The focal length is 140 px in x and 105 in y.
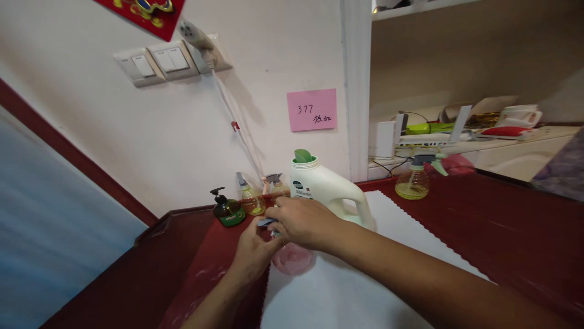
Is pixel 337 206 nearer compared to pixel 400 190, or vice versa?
pixel 337 206

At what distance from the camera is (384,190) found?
48.6 centimetres

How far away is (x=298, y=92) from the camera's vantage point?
393 millimetres

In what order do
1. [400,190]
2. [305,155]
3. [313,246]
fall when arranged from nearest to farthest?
[313,246]
[305,155]
[400,190]

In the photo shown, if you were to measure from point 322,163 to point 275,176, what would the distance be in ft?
0.59

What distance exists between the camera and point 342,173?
1.751 ft

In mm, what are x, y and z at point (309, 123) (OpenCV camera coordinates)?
(66, -160, 432)

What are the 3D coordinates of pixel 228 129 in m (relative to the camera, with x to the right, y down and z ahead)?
(-0.178, -0.139, 0.438)

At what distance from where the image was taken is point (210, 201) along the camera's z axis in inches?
23.06

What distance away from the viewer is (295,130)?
17.38 inches

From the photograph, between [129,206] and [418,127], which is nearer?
[129,206]

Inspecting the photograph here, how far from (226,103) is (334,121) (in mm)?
311

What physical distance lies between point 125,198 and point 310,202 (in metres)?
0.76

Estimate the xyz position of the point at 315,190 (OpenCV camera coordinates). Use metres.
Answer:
(0.058, 0.071, 0.294)

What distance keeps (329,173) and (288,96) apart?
0.992ft

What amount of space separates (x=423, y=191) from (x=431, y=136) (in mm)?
367

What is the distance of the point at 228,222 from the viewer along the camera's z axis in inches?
17.68

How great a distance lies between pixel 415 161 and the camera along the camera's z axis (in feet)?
1.27

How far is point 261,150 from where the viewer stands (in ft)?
1.56

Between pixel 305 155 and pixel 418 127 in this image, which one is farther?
pixel 418 127

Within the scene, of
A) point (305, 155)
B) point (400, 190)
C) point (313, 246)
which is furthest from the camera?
point (400, 190)

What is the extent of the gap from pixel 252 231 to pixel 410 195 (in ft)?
1.54

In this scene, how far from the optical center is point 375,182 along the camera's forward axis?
0.53 m
